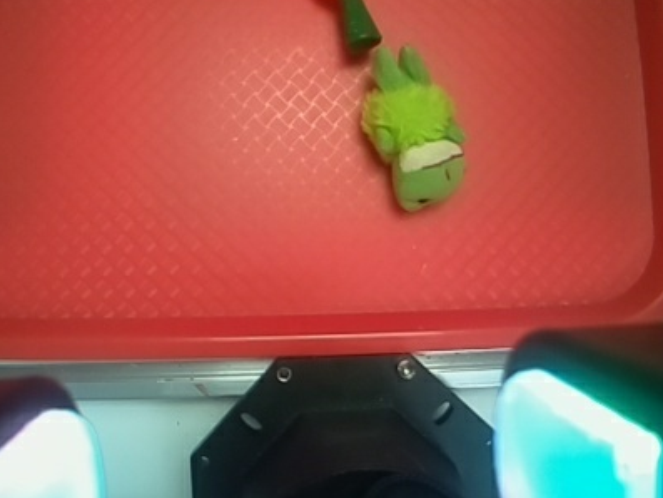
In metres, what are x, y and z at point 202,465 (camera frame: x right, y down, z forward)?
(-0.063, 0.107, 0.271)

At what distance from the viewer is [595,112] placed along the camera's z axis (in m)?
0.30

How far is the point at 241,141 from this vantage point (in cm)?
28.5

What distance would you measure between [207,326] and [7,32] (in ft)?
0.63

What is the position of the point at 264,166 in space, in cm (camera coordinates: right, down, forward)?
(-3.5, -4.3, 28.6)

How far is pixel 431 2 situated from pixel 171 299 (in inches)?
8.35

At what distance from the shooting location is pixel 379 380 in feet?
0.91

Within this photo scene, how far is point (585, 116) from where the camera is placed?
0.30 metres

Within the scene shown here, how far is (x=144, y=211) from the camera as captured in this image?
11.06 inches

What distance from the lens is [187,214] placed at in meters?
0.28

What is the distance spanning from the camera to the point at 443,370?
0.29 metres

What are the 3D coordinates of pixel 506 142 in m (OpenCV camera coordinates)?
(0.094, -0.057, 0.297)

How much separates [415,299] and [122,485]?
18.0 cm

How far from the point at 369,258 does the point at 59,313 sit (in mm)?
164

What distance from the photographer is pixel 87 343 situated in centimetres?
27.0

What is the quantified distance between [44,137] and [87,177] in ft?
0.10

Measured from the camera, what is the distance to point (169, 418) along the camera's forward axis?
28.5 centimetres

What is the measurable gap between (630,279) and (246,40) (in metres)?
0.24
